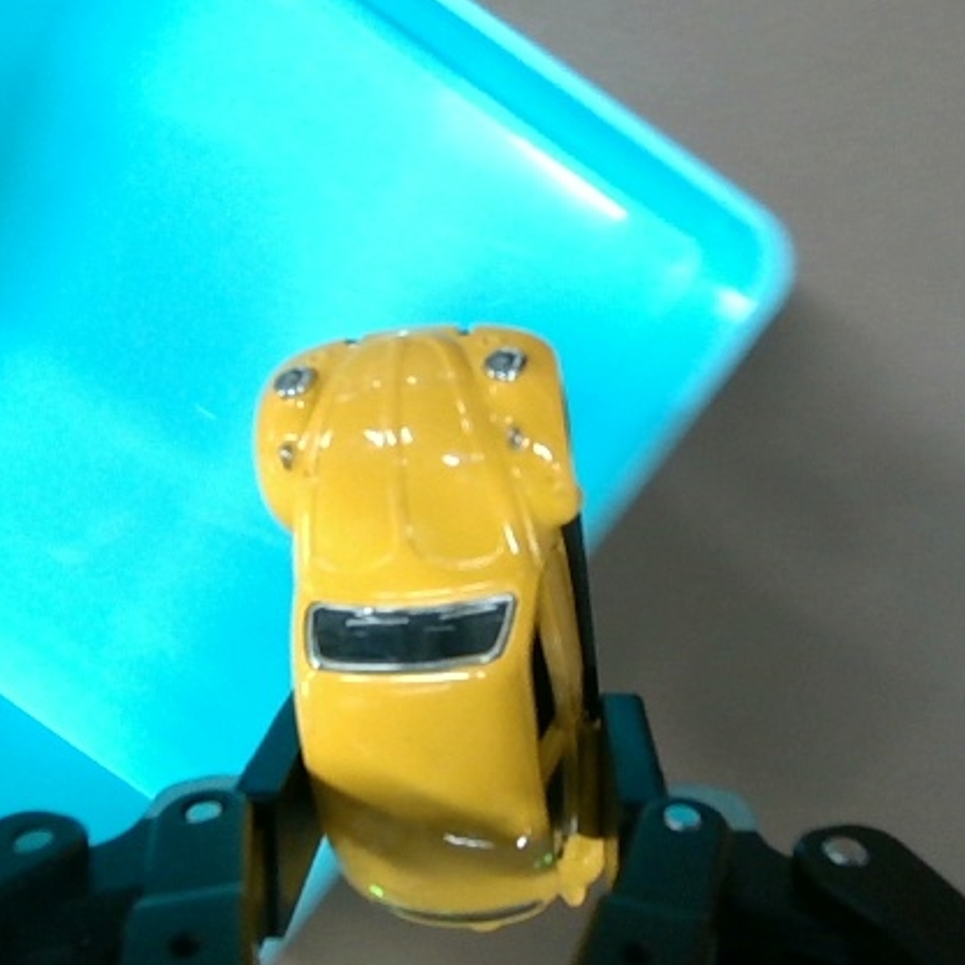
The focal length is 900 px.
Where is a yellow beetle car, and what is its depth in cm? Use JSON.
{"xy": [414, 451], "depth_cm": 12.5}
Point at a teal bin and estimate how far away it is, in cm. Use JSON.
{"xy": [140, 133], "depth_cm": 30.1}
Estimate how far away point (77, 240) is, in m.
0.31
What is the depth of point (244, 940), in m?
0.09
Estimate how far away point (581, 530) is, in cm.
14.7
